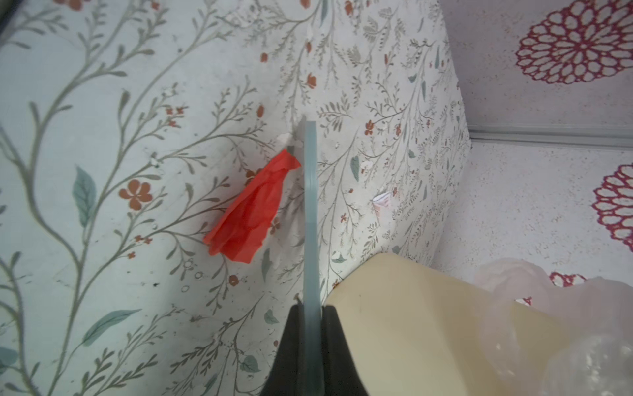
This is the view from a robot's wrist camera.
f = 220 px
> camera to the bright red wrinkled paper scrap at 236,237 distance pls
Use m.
approx. 0.173 m
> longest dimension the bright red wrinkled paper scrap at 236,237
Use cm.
approx. 9.6 cm
